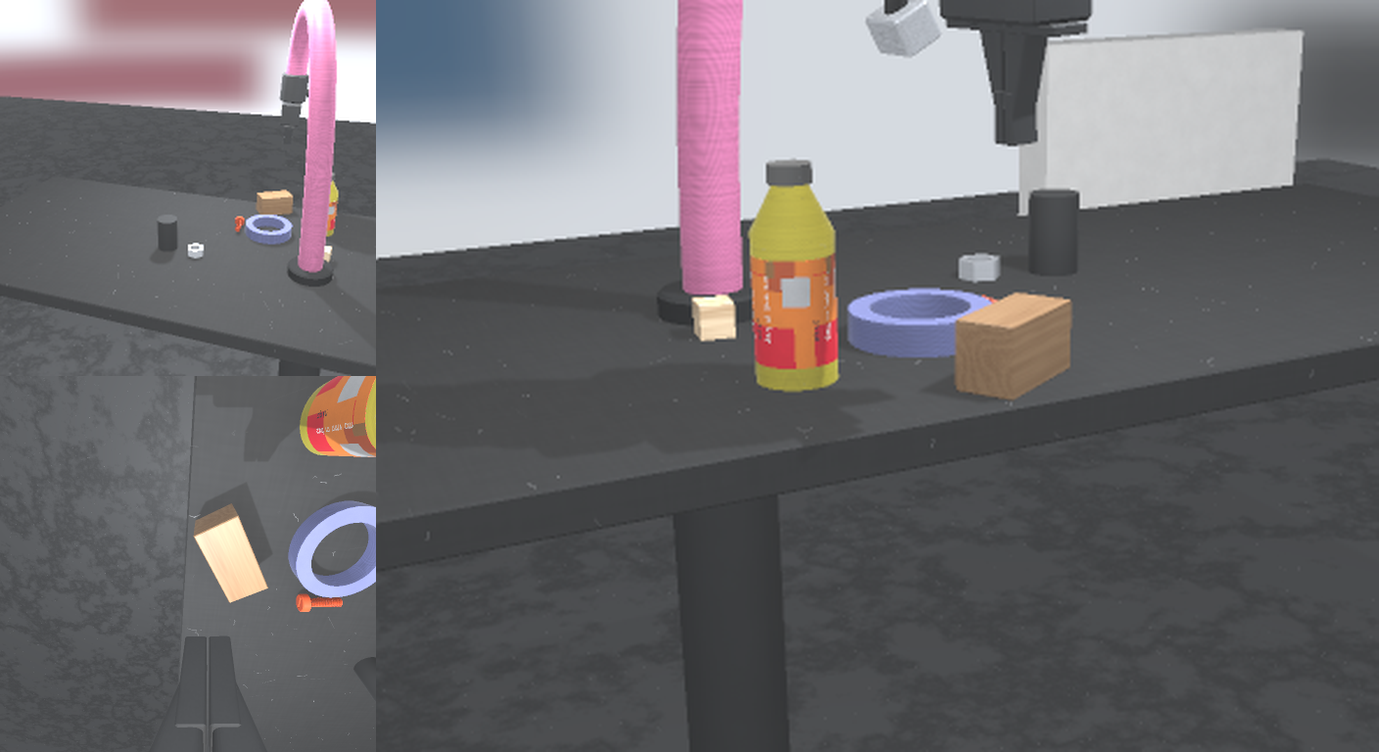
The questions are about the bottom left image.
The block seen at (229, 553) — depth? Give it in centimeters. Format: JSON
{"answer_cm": 19.0}
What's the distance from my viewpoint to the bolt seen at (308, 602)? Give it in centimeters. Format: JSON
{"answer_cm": 24.4}
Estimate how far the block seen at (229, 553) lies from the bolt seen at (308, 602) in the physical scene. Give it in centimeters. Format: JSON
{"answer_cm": 13.5}
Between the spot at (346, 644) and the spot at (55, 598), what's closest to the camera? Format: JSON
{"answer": "spot at (346, 644)"}
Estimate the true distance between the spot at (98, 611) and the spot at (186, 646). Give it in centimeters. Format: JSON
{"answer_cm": 139.9}
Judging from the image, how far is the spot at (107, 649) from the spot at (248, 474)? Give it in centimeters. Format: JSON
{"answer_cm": 158.7}
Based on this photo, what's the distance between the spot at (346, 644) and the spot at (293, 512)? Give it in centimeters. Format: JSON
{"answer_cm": 23.9}
